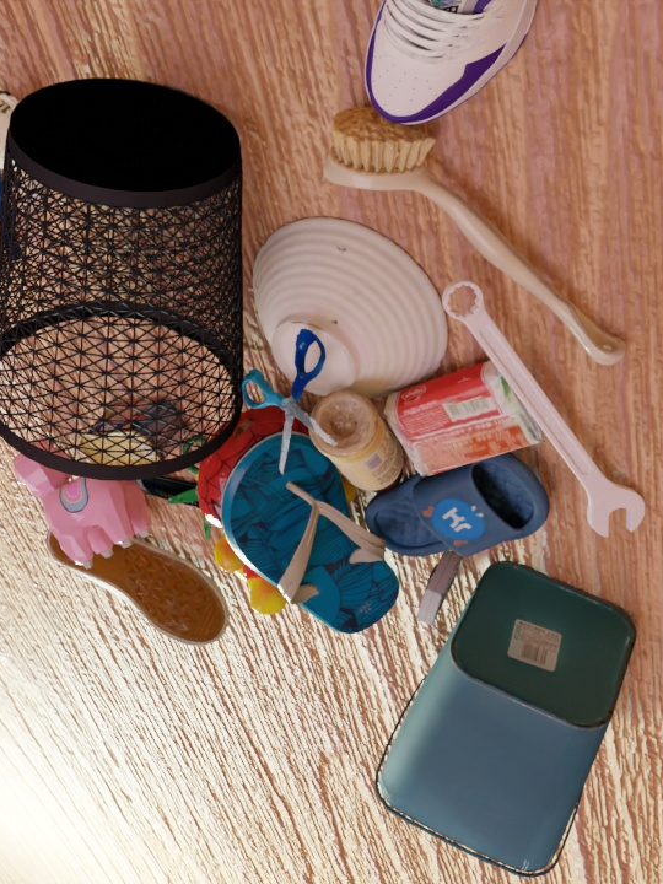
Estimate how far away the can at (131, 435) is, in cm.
113.6
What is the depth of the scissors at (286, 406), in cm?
88.9
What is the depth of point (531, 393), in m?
0.878
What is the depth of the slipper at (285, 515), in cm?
102.8
